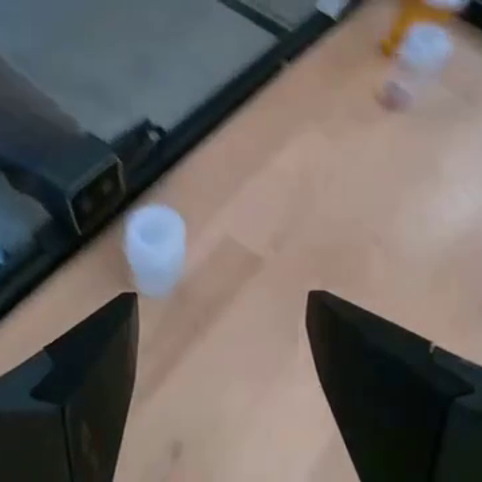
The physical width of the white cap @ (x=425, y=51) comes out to 1.5 inches.
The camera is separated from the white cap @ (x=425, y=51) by 13.1 inches.
